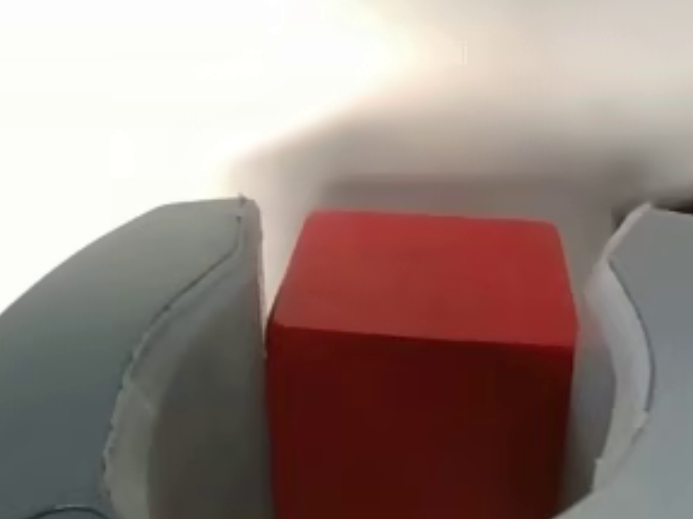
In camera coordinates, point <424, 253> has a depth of 14 cm.
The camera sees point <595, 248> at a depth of 19 cm.
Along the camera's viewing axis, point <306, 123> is 18 cm out.
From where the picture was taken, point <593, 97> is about 18 cm away.
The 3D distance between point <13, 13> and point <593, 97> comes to 11 cm.
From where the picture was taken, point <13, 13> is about 17 cm away.
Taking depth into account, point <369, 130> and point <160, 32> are 4 cm apart.
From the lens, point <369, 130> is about 18 cm away.
